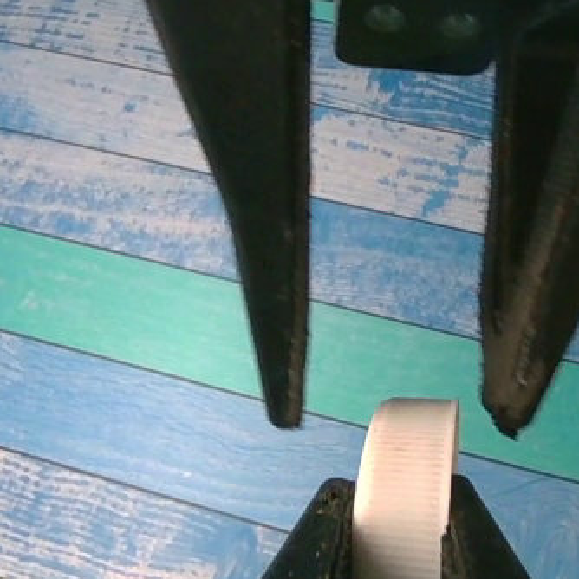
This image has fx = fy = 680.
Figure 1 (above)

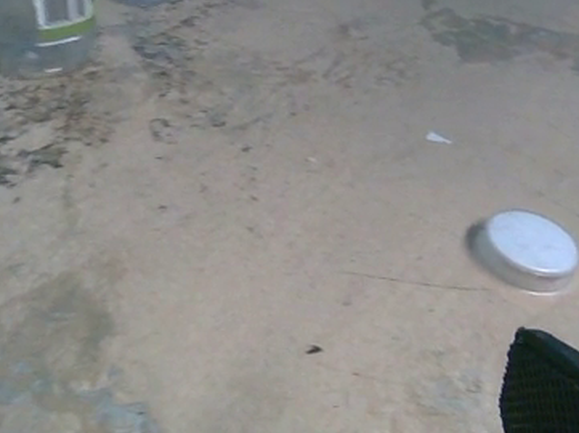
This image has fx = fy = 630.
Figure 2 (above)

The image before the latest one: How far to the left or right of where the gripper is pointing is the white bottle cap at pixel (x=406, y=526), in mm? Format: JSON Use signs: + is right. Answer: {"right_mm": 1}
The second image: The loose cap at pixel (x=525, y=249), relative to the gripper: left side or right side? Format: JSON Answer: {"result": "right"}
